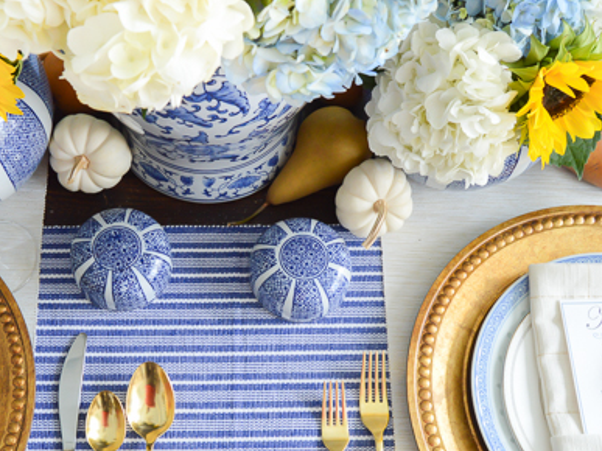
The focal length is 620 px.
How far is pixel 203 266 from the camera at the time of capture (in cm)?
74

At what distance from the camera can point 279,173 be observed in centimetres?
78

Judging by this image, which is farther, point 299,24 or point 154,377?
point 154,377

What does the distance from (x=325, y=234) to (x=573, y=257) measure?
29 cm

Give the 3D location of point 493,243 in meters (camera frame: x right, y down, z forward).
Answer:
(0.22, 0.02, 0.76)

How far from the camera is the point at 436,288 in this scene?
730 millimetres

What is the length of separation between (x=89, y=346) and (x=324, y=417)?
275 mm

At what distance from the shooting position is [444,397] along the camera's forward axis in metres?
0.67

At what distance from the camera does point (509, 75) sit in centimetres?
60

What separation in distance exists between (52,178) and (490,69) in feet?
1.70

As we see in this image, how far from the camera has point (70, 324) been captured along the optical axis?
2.24 feet

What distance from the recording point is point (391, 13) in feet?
1.49

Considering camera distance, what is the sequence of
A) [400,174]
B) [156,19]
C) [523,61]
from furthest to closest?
[400,174] > [523,61] > [156,19]

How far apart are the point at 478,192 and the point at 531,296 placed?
0.16 m

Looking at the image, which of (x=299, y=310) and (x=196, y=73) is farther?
(x=299, y=310)

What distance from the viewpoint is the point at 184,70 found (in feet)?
1.28

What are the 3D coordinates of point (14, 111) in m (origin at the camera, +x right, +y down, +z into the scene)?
(-0.27, -0.11, 0.58)

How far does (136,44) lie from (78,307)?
0.41 metres

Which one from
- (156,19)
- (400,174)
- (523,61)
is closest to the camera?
(156,19)

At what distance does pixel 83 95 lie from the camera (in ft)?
1.35

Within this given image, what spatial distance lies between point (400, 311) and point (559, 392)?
0.18 metres

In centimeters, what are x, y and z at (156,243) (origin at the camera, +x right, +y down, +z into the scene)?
(-16, 2, 67)

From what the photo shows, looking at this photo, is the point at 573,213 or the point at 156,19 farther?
the point at 573,213
